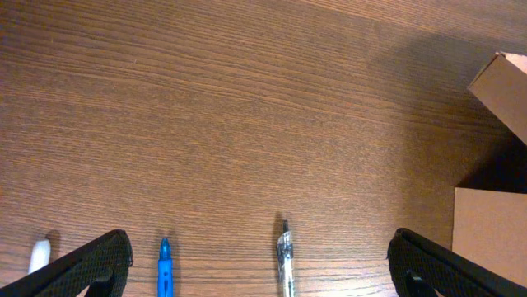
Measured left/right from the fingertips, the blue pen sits 7.8 centimetres to the left.
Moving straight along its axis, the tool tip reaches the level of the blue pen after 8.1 centimetres.
